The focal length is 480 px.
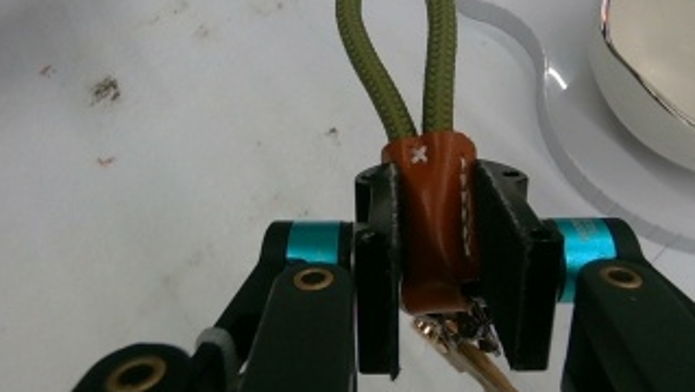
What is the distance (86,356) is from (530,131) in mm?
256

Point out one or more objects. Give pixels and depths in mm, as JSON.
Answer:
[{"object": "key fob", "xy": [428, 229], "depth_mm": 96}]

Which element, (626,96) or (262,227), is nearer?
(626,96)

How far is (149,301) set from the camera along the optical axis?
0.249 m

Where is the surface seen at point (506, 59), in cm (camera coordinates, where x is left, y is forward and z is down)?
(-9.7, 28.1, -8.3)

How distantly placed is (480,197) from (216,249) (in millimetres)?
189

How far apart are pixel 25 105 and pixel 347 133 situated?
216mm

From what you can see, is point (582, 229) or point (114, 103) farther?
point (114, 103)

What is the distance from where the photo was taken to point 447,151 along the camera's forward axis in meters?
0.101

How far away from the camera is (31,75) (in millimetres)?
335

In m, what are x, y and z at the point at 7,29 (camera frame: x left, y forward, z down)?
(0.245, 0.360, -0.121)

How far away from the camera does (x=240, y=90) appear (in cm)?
30.1

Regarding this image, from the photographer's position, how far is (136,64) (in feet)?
1.065

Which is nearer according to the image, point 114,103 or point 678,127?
point 678,127

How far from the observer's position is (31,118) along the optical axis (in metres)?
0.317

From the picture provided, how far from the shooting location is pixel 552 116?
24.4 centimetres

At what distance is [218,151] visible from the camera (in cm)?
28.3
